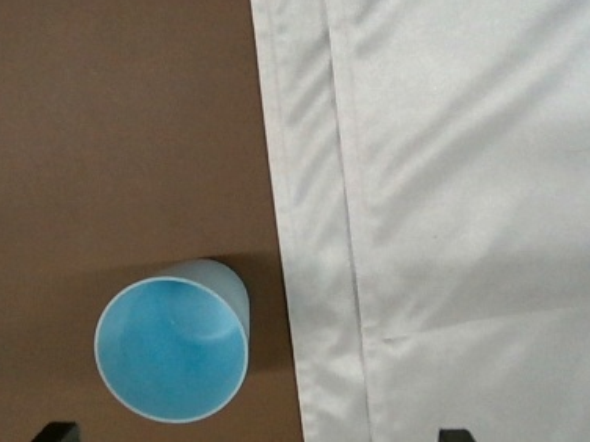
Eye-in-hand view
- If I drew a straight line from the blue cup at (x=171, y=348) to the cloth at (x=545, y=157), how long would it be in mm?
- 248 millimeters
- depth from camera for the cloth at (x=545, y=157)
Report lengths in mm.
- 352 millimeters
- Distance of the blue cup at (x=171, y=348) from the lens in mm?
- 366 millimeters
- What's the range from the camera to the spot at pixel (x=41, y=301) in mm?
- 385 millimeters
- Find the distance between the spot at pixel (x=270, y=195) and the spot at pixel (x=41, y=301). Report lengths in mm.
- 162 millimeters
